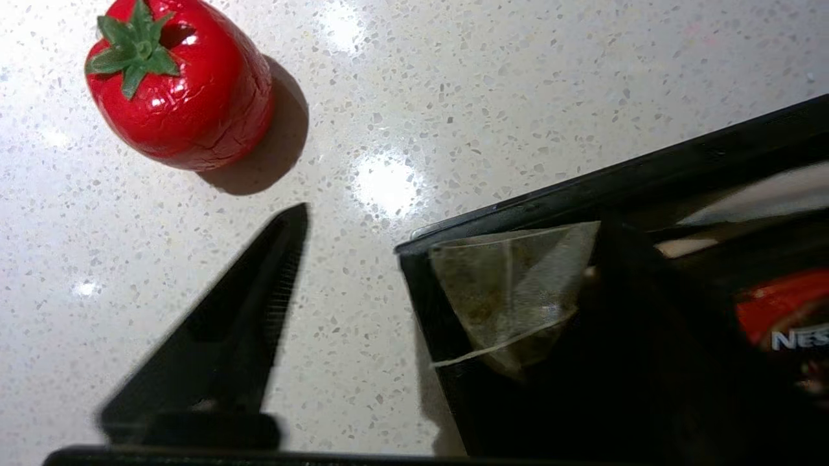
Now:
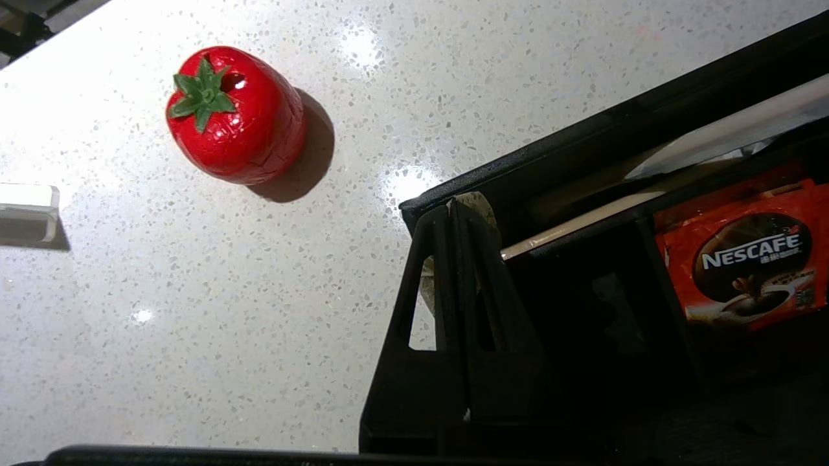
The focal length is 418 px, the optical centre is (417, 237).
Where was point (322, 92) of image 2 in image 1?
[298, 64]
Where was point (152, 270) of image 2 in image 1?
[66, 263]
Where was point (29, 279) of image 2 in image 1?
out of view
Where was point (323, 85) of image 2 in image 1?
[299, 56]
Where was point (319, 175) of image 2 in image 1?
[286, 166]
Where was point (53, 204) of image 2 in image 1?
out of view
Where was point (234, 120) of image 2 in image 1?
[177, 87]
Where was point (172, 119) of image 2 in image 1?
[92, 76]
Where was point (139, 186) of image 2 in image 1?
[57, 157]
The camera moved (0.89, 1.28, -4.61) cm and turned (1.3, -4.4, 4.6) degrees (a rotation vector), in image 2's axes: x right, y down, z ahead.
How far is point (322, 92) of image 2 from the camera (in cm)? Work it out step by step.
In image 1: (298, 64)
Lens distortion: small
Corrected for the turn = (298, 64) rotated by (-1.3, 4.4, -4.6) degrees = (320, 87)
Shift in y = 87 - 92 = -5 px, too small to triangulate
Estimated depth ≈ 27.9 cm
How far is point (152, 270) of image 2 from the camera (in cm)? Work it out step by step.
In image 1: (66, 263)
Lens distortion: small
Corrected for the turn = (66, 263) rotated by (-1.3, 4.4, -4.6) degrees = (120, 296)
Shift in x = 120 - 152 = -32 px
Pixels from centre = 120 - 417 = -297 px
Depth = (focal length * move right - pixels from centre * move ahead) / shift = (418 * 0.89 - (-297) * (-4.61)) / (-32) = (372.02 - 1369.17) / (-32) = -997.15 / (-32) = 31.2 cm
